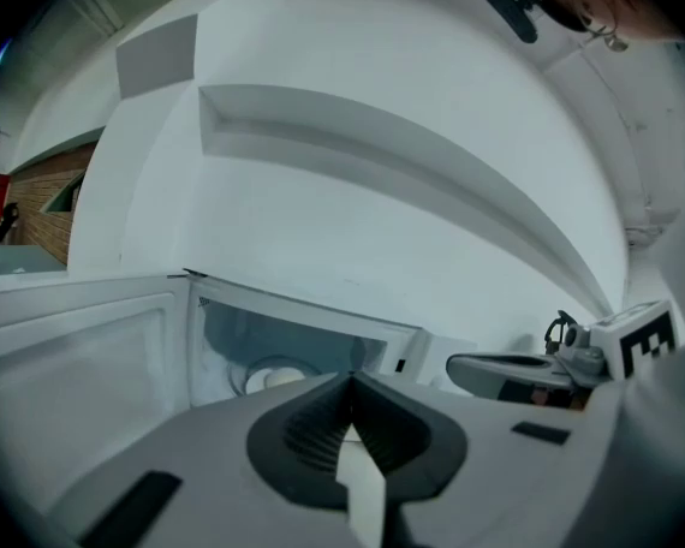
If I'm looking through this camera, how far away is point (407,152)? Answer in a sentence. Point (407,152) has a depth from the camera of 48.8 cm.
From this vantage point, how far off is the point at (391,156)? Answer in a sentence. The photo places the point at (391,156) at a depth of 51.9 cm.
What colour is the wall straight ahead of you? White
From where this photo was taken, how far away is point (343,386)? Answer in a sentence. From the lens, point (343,386) is about 9.2 cm away.
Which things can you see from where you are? I can see dark gripper fingers, an open white box with its door swung out, a white wall with a recess, a black-and-white patterned marker and part of a brown wooden-looking area.
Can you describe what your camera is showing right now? A gripper with dark fingers is in front of an open white microwave-like box with a round plate inside, against a white wall with a recess in it.
Range to point (389,230)? Answer in a sentence. As far as I can tell, point (389,230) is 52.9 cm from the camera.
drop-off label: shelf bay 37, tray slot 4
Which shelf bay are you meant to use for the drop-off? Shelf bay 37
